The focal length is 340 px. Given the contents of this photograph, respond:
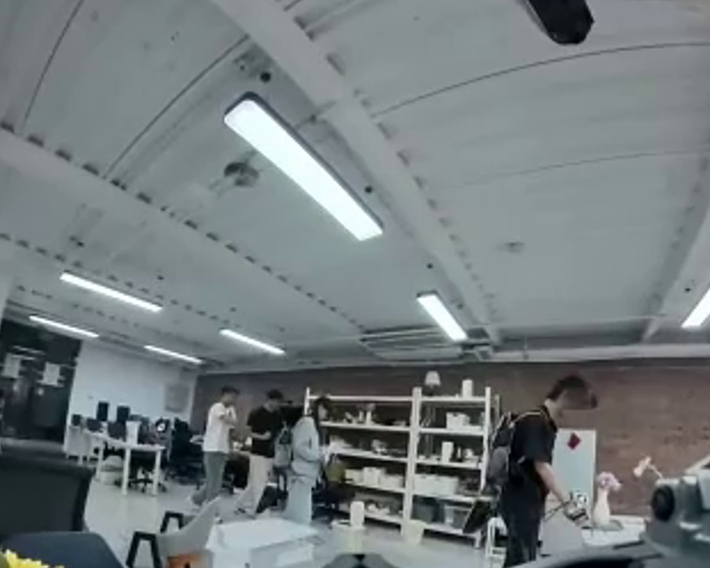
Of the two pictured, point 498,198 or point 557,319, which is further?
point 557,319

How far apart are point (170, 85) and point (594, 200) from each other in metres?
2.83

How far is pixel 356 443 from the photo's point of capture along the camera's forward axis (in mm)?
4820

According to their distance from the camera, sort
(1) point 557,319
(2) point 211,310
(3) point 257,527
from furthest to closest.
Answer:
(2) point 211,310, (1) point 557,319, (3) point 257,527

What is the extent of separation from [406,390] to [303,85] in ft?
13.97

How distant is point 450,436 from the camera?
4.37 m

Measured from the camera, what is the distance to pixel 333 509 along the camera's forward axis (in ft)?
13.69

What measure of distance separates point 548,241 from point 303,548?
3.22 meters

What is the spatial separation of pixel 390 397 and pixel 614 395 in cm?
311.7

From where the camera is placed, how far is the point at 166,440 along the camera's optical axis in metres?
4.28

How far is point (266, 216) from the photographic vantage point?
3.00 metres

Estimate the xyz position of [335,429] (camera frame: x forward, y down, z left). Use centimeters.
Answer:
(503.4, 224.8, 30.4)

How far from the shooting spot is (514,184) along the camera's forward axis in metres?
2.36

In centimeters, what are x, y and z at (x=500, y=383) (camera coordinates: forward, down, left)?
(451.2, 132.1, -206.4)

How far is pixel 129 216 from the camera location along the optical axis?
106.29 inches

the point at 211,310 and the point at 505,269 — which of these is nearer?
the point at 505,269

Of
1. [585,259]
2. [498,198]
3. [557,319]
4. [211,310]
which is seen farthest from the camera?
[211,310]

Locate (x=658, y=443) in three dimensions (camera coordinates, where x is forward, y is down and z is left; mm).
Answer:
(3222, 1723, -3880)

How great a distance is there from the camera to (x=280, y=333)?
536.3 centimetres

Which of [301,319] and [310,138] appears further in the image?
[301,319]

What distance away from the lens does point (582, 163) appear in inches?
81.25

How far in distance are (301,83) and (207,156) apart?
108.9 centimetres

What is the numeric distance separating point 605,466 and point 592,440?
63.3cm
